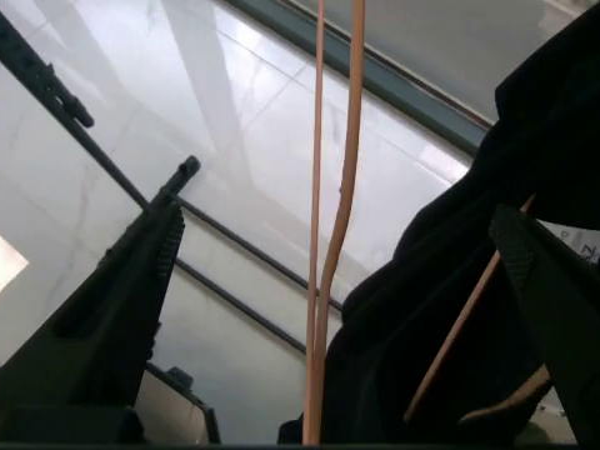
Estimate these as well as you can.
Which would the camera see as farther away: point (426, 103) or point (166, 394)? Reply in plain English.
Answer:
Point (426, 103) is the more distant one.
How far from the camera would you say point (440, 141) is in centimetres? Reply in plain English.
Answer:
About 116.2 cm from the camera.
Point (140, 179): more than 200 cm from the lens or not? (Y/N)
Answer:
N
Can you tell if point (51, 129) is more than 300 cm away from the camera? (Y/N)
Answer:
N
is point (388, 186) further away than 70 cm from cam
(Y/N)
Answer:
Y
